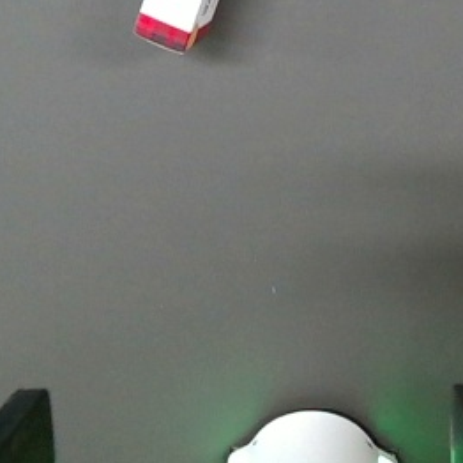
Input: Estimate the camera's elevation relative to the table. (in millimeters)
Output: 619 millimeters
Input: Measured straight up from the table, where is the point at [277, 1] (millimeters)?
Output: 0 millimeters
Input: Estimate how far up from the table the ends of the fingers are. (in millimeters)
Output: 481 millimeters
